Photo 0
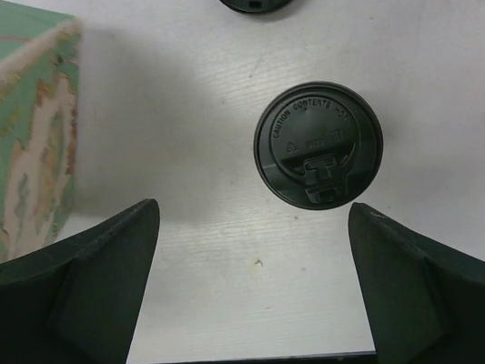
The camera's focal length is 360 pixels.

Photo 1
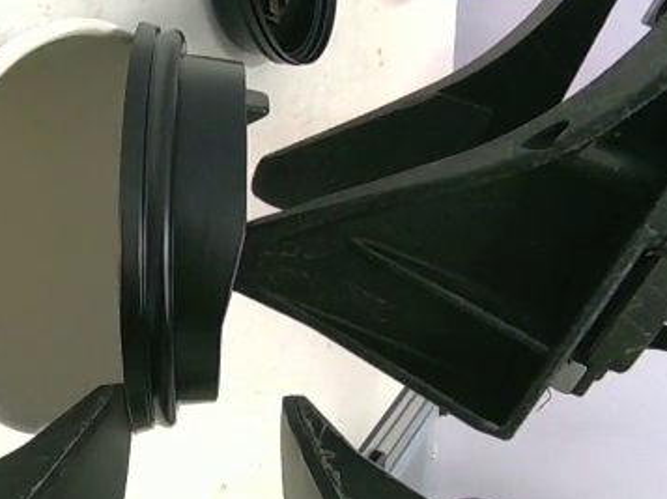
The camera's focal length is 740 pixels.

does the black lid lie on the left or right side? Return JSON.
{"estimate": "left"}
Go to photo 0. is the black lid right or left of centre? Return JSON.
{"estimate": "right"}
